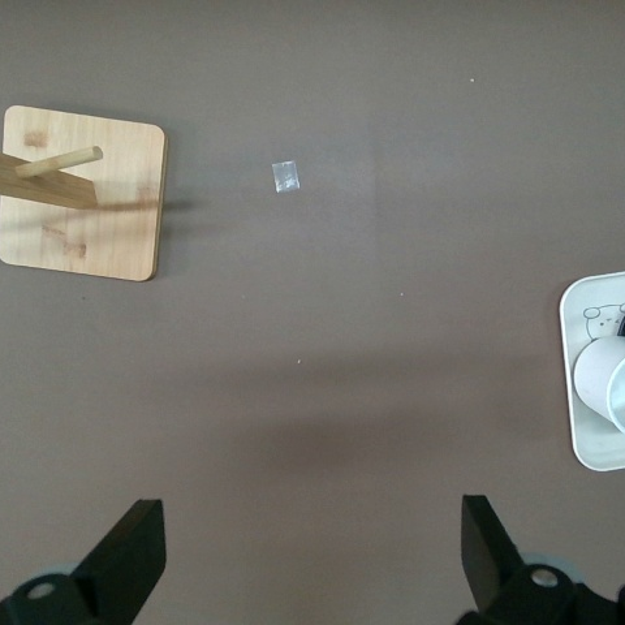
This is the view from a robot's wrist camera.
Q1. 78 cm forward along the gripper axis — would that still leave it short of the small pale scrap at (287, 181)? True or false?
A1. False

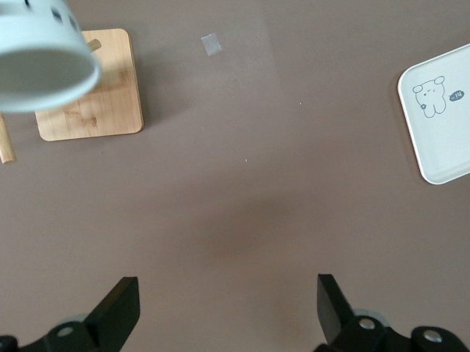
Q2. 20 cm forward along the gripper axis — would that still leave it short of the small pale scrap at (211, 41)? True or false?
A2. True

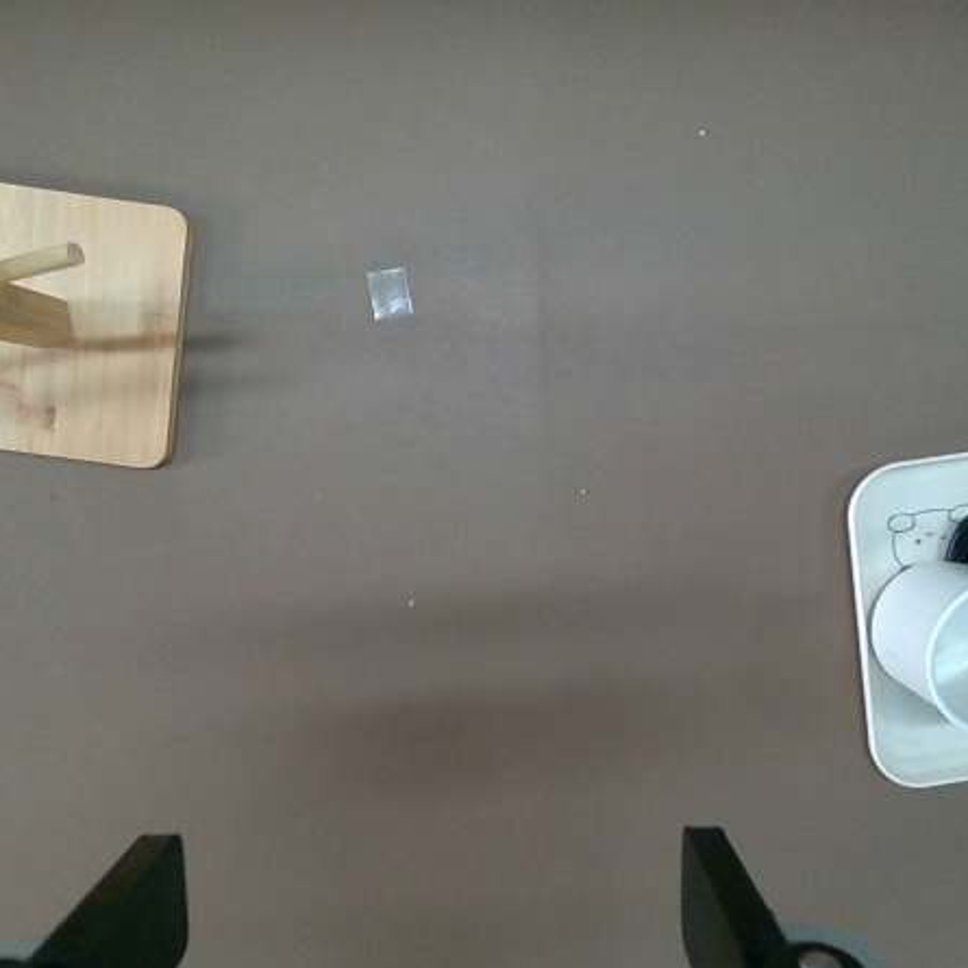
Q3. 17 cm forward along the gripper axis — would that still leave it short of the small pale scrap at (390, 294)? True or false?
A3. True

